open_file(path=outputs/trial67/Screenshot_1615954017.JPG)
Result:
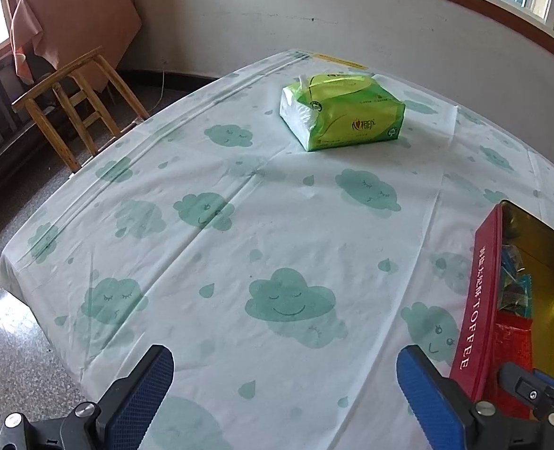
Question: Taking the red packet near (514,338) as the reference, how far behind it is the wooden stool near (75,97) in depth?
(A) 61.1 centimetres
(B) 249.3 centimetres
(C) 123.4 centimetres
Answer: A

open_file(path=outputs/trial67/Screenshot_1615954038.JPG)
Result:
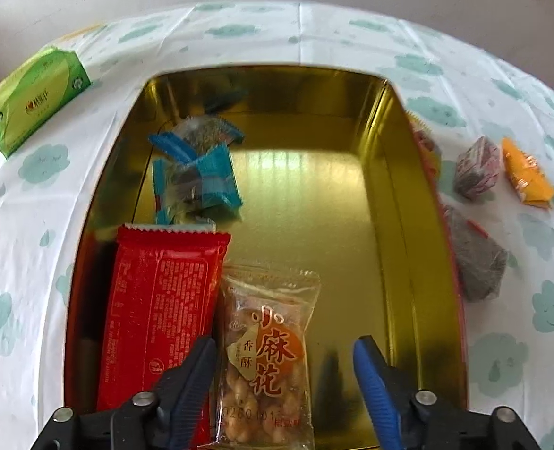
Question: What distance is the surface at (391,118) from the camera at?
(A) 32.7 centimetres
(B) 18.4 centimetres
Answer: B

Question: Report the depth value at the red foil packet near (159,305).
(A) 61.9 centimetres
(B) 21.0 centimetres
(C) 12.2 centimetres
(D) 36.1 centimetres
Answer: C

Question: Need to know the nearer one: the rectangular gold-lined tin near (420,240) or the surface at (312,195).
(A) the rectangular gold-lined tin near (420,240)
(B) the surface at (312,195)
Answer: A

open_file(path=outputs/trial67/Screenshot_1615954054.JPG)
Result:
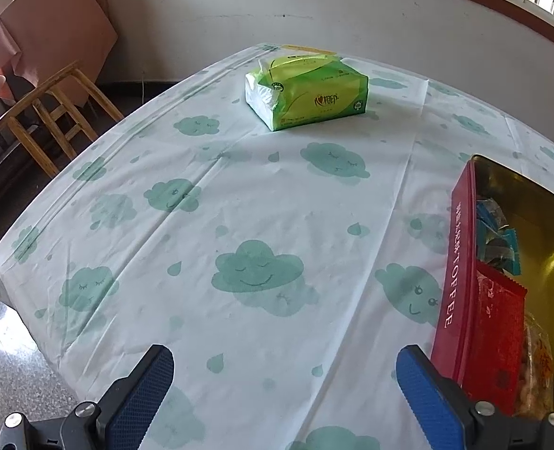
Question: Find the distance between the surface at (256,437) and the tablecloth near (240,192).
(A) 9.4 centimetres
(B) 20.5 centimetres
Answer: B

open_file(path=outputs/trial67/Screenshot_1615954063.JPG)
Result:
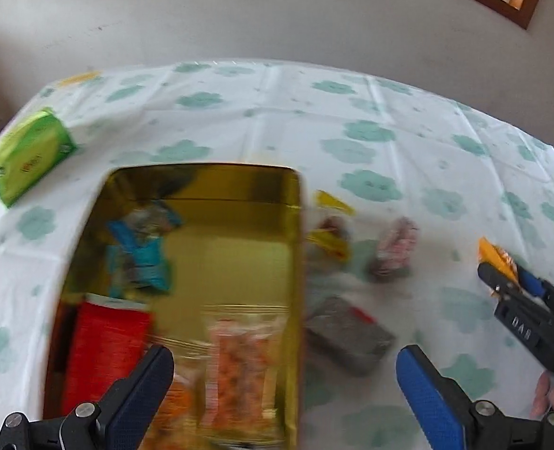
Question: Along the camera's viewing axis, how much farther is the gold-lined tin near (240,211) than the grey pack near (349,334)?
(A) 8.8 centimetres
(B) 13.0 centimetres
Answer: A

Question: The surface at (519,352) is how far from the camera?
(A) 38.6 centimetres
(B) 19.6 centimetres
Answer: B

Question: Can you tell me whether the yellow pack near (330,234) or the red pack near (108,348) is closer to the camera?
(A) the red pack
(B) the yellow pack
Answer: A

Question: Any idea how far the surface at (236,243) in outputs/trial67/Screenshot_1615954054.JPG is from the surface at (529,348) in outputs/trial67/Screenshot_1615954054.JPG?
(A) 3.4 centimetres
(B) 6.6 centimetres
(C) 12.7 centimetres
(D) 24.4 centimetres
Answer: D

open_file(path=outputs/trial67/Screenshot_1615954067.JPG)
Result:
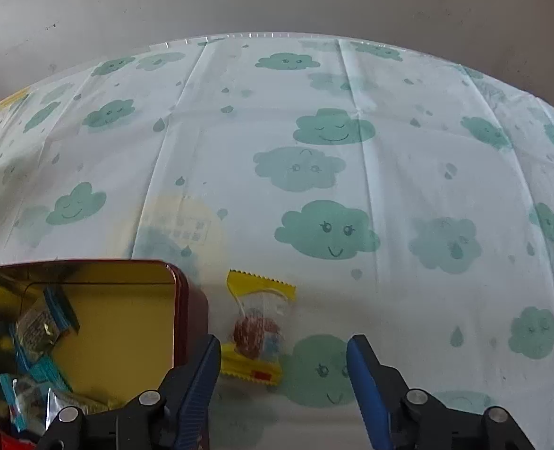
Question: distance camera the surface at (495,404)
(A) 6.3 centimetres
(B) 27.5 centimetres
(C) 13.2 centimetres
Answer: C

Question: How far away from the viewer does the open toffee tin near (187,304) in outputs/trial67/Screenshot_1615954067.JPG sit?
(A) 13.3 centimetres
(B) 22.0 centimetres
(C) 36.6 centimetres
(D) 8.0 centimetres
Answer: A

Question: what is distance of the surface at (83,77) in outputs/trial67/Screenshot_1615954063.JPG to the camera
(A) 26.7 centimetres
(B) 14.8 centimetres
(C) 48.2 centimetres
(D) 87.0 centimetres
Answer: C

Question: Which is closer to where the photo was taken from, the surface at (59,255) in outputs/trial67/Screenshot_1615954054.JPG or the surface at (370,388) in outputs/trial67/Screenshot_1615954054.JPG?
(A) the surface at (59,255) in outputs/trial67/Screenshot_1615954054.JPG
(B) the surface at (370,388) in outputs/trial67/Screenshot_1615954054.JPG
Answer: B

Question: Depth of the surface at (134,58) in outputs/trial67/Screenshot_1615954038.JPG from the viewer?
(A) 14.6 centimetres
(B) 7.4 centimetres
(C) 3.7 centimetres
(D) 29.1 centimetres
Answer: D

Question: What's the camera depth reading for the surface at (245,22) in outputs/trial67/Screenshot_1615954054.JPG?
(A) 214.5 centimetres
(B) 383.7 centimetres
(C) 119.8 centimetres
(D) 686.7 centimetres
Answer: C

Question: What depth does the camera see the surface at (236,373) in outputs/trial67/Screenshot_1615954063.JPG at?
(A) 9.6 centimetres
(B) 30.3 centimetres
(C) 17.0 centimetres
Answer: C

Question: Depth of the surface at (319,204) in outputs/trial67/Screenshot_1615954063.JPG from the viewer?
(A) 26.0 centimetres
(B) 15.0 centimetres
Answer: A

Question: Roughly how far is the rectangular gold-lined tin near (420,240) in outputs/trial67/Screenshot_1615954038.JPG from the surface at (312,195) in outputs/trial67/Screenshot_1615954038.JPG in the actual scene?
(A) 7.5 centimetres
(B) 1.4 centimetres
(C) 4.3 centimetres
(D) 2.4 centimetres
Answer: A

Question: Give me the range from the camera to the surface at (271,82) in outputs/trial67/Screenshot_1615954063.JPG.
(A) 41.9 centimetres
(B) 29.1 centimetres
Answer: A

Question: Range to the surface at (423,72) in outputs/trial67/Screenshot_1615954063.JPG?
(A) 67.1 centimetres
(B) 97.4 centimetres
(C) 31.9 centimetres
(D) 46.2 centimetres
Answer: B

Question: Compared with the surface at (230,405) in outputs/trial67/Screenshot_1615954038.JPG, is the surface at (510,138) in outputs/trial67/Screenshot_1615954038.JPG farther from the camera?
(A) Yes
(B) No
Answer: A

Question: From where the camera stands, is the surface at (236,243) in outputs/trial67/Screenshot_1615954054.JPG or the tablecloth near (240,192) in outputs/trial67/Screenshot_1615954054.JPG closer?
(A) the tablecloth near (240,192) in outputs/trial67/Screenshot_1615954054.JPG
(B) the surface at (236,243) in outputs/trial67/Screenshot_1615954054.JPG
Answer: B

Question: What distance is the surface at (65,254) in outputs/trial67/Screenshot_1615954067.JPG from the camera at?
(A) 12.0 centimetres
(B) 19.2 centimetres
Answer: B

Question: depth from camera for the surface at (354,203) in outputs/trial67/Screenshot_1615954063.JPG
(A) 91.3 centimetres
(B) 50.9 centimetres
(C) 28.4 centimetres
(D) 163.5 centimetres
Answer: C

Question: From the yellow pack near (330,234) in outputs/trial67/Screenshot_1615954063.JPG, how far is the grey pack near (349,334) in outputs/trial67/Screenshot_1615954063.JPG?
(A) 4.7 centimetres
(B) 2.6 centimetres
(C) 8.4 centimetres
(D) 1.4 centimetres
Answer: C

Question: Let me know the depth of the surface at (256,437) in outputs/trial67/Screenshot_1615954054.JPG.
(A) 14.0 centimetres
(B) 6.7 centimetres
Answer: A

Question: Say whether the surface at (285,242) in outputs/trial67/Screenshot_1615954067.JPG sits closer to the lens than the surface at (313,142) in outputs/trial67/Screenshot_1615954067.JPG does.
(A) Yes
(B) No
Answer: A

